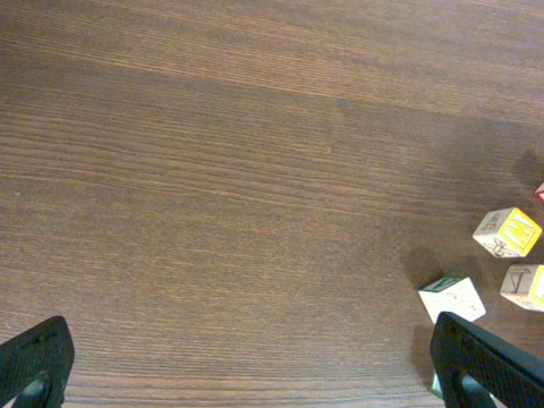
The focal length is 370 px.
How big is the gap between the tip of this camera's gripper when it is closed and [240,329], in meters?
0.205

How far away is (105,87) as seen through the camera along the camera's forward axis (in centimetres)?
30.6

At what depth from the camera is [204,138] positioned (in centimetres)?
31.1

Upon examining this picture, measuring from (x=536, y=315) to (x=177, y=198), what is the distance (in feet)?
1.074

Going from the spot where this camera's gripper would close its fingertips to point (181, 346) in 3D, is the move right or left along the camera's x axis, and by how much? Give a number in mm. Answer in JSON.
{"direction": "left", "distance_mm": 64}

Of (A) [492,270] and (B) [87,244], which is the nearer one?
(B) [87,244]

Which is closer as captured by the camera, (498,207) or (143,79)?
(143,79)

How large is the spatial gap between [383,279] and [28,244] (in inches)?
11.29

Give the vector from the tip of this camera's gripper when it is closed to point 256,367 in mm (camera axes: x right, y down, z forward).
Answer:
(-7, 94, 191)

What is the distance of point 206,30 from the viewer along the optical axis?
1.081ft

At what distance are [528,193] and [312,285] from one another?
22.5 cm

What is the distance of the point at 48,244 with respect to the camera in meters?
0.277

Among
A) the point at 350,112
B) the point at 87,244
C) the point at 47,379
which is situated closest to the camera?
the point at 47,379

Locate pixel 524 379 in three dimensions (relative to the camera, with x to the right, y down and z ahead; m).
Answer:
(0.045, 0.031, 0.067)

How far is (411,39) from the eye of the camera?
1.185 feet

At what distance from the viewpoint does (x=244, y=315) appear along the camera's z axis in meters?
0.291

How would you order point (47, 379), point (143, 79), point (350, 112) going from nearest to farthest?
point (47, 379) → point (143, 79) → point (350, 112)

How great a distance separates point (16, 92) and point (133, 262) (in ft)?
0.566

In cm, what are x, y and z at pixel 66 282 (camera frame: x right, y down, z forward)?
(-15.8, 6.1, 27.4)

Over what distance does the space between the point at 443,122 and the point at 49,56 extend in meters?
0.357

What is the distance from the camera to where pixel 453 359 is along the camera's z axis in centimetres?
8.7

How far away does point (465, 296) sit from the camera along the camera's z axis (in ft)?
0.953

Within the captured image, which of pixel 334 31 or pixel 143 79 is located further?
pixel 334 31

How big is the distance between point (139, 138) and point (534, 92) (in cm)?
38.0

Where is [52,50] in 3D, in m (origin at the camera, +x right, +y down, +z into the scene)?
(-0.188, -0.131, 0.304)

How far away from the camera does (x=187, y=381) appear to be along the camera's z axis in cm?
27.6

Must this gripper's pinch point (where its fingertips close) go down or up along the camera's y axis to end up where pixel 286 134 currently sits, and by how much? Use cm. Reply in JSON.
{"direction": "up", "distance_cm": 9.5}
